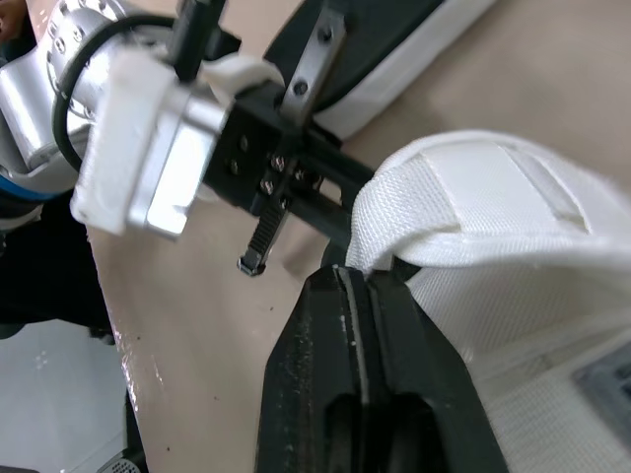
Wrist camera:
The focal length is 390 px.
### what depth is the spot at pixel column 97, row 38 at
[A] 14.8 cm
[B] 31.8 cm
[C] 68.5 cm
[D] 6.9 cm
A

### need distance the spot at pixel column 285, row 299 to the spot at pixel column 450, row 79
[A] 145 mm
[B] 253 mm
A

